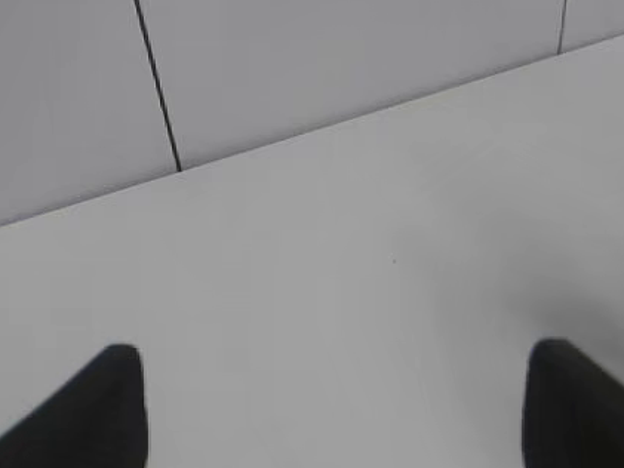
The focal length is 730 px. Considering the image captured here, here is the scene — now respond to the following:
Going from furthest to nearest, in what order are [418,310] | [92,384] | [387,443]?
[418,310], [387,443], [92,384]

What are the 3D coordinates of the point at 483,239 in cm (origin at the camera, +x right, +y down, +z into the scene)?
(12.5, 0.4, 53.2)

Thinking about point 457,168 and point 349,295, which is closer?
point 349,295

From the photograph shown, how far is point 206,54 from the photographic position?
576 millimetres

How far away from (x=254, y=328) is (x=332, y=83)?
25.4 cm

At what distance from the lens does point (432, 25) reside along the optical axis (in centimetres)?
64.2

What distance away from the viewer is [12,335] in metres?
0.505

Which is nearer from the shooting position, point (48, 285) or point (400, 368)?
point (400, 368)

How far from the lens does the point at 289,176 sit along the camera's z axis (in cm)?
60.8

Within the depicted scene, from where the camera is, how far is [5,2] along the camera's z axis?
1.631ft

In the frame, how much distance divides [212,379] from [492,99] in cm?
37.8

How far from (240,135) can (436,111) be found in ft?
0.594

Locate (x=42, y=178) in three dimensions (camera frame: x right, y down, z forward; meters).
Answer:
(-0.216, -0.045, 0.587)

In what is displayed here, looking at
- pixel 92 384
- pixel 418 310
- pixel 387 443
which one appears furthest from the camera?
pixel 418 310

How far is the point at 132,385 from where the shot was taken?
11.4 centimetres

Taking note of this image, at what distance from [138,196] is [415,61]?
27.6cm

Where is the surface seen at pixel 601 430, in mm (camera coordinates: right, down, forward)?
(36, 24, 92)

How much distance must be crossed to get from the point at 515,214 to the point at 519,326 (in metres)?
0.112

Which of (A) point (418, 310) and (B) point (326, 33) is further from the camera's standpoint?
(B) point (326, 33)

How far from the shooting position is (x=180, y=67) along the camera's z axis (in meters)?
0.574

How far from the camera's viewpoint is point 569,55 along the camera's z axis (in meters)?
0.720

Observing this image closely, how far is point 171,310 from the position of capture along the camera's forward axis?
50.8 cm

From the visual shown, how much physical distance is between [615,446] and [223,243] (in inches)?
18.76
